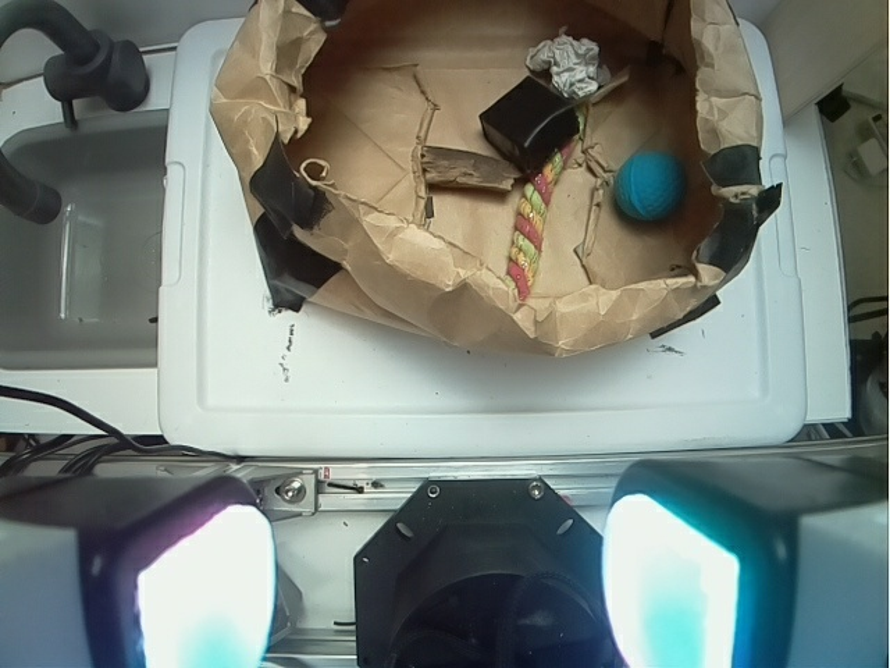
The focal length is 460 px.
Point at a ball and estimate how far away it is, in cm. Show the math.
Position in the image: (651, 184)
Edges: (613, 186), (684, 186)
Span in the image = 684 − 613 = 71 px
Real span ≈ 3.9 cm
Distance = focal length × real span ÷ span in the image = 460 × 3.9 ÷ 71 = 25.3 cm
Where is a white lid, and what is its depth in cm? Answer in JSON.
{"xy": [488, 390], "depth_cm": 28.0}
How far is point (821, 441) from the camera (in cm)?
27.6
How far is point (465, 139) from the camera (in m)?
0.289
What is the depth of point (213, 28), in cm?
30.6
